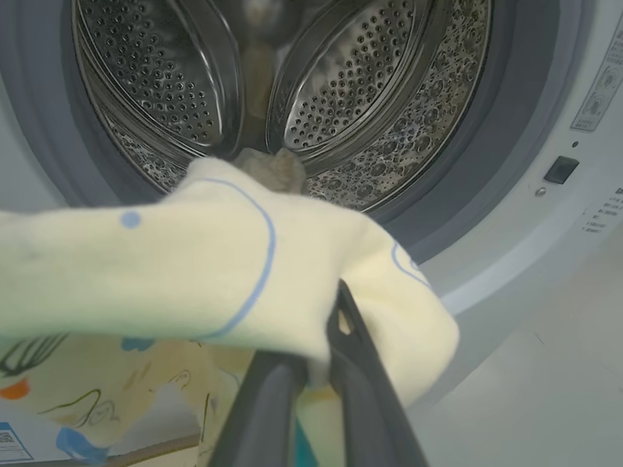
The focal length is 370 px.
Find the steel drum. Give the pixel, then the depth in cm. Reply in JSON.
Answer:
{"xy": [353, 81], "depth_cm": 44.3}

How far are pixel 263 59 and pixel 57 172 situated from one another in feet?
0.991

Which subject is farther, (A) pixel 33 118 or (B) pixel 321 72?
(B) pixel 321 72

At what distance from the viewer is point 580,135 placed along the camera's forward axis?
233 millimetres

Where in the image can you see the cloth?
(167,259)

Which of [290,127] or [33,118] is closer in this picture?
[33,118]

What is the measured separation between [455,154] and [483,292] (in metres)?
0.115

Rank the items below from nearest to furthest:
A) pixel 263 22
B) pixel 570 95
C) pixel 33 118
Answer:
1. pixel 33 118
2. pixel 570 95
3. pixel 263 22

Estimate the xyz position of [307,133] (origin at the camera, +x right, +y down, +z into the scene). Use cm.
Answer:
(-0.5, -13.0, 47.3)

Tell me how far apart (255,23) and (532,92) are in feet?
0.954

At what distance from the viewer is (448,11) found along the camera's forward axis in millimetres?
395

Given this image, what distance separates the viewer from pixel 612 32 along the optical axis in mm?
191

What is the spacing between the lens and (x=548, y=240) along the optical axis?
27.7cm

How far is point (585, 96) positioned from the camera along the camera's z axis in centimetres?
21.6

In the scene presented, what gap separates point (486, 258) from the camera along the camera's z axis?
0.294 meters

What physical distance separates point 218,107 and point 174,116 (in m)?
0.056

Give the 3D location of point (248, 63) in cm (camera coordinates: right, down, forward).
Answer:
(-7.2, -19.6, 41.2)

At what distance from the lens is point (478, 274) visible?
0.994 ft

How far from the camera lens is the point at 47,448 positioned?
1.090 ft
